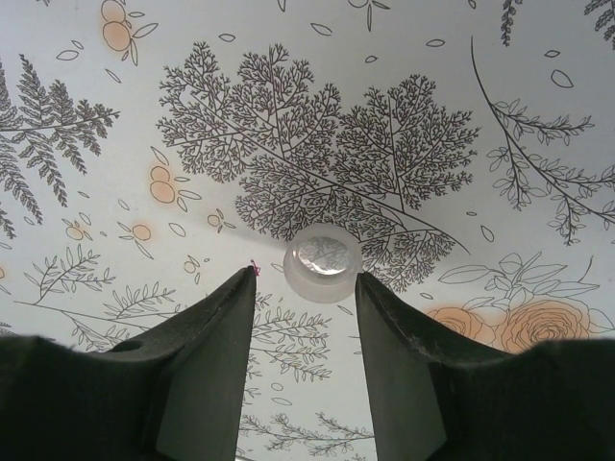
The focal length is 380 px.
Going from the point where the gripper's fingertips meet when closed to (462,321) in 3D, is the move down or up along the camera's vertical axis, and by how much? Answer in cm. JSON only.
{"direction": "down", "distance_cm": 2.3}

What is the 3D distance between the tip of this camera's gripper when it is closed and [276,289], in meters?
0.03

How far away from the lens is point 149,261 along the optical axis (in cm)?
17.7

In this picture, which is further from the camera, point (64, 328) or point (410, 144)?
point (64, 328)

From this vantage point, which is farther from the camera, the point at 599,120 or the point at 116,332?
the point at 116,332

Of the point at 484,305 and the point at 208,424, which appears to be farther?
the point at 484,305

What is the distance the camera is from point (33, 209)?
17.2cm

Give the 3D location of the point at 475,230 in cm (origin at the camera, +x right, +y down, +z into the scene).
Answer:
(6.6, 0.0, 15.1)

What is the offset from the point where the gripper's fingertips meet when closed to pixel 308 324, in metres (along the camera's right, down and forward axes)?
(0.002, 0.027, 0.032)

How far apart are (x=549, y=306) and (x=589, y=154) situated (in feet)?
0.22

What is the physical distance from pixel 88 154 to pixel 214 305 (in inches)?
3.98

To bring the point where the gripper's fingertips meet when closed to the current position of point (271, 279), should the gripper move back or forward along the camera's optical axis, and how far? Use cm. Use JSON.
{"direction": "forward", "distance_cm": 2.4}

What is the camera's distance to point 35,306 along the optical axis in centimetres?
19.9

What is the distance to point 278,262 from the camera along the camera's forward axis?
169 mm

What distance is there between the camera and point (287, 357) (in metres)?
0.19

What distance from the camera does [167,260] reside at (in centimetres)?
17.6

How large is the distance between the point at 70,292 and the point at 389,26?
0.19 metres

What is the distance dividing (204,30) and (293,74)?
0.113 ft

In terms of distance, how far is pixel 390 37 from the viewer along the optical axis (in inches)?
4.94

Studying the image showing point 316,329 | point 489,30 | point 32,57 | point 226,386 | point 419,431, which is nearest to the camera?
point 419,431

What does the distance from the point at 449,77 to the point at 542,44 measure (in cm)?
3.0

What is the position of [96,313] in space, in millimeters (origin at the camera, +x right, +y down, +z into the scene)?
(-111, 44, 196)

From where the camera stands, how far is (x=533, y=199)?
0.469 ft

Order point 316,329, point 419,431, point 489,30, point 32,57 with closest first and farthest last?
point 419,431, point 489,30, point 32,57, point 316,329

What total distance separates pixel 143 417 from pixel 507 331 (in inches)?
6.39

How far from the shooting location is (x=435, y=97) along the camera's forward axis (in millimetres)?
132

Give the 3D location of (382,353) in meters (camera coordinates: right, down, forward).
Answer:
(0.018, 0.031, 0.093)
